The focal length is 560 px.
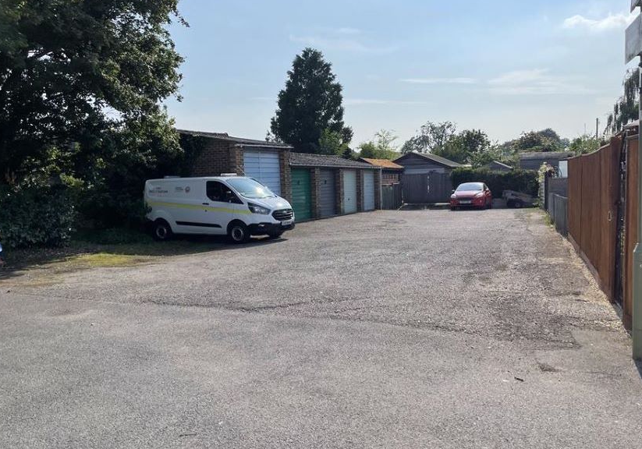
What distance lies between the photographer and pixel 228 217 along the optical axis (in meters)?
16.5

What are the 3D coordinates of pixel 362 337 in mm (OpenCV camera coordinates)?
(458, 1257, 6229)

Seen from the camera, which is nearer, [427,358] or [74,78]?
[427,358]

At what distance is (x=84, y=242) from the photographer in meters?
16.4

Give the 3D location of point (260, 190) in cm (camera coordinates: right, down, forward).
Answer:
(-186, -105, 1735)

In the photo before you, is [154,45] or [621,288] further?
[154,45]

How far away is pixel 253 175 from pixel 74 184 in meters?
6.51

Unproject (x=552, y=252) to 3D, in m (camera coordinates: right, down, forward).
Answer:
(5.13, 0.63, 12.37)

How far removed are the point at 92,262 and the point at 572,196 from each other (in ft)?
36.7

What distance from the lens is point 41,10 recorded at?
41.4ft

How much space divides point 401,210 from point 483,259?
20794 mm

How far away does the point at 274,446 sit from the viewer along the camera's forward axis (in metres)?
3.73

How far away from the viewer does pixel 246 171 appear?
2108 cm

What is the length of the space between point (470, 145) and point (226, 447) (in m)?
73.8

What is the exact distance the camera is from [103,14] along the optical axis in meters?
14.8

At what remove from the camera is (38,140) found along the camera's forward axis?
15029mm

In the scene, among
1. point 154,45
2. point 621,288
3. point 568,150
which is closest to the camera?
point 621,288

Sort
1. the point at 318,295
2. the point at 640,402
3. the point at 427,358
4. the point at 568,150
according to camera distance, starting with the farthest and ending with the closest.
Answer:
the point at 568,150 > the point at 318,295 > the point at 427,358 > the point at 640,402

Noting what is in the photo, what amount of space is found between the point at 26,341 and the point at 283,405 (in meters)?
3.74

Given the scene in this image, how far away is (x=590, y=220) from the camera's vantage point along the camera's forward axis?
30.7 ft

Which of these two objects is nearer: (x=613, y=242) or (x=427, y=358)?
(x=427, y=358)

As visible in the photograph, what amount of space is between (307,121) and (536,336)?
178ft

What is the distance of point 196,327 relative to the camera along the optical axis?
271 inches
